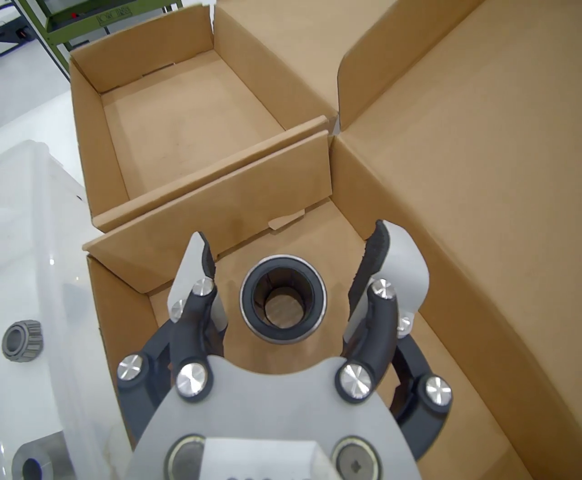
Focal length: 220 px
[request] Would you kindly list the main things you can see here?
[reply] I can see a robot gripper, cardboard boxes, a hollow cylindrical part, a translucent plastic bin with metal parts, and a green structure in the background.
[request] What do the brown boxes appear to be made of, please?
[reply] They appear to be made of cardboard.
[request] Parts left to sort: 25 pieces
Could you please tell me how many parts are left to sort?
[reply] 25 pieces
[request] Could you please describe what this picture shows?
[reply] A two-fingered robot gripper is positioned over an open cardboard box with a dark, hollow cylindrical part inside, with other cardboard boxes and a clear plastic bin nearby.
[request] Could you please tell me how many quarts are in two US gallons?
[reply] There are eight quarts in two US gallons.
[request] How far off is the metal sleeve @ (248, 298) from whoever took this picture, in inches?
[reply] 4.9 inches
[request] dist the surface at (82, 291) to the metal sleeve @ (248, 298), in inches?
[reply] 4.0 inches
